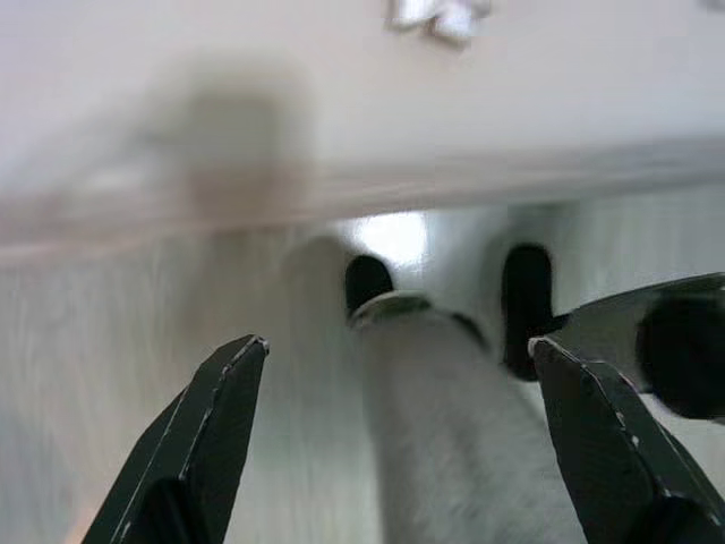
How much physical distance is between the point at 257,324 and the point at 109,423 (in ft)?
0.882

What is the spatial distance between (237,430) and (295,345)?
588 millimetres

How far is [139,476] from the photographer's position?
0.216 feet

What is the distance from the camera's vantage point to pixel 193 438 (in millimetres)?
72

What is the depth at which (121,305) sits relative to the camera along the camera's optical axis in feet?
2.126

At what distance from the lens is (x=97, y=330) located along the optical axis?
65.3 cm

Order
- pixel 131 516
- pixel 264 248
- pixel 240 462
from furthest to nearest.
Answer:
1. pixel 264 248
2. pixel 240 462
3. pixel 131 516

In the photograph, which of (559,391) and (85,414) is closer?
(559,391)

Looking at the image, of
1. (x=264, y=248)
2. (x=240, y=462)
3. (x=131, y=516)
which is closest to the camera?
(x=131, y=516)

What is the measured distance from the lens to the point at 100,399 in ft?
2.199

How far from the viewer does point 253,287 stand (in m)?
0.636

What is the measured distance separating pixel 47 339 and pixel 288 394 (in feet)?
1.145

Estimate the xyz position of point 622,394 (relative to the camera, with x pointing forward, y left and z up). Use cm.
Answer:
(8.1, -4.6, -2.2)

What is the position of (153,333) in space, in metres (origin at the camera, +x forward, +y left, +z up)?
(0.656, 0.301, -0.089)

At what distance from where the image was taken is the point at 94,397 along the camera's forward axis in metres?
0.669

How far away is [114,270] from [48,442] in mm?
284

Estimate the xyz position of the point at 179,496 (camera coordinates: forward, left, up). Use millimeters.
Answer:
(67, 27, -33)

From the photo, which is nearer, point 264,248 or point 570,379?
point 570,379

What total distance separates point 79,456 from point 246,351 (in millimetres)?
755

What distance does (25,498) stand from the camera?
2.271 ft

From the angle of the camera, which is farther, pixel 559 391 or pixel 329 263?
pixel 329 263

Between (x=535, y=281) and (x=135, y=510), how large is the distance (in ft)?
2.089

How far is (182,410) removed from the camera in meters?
0.077
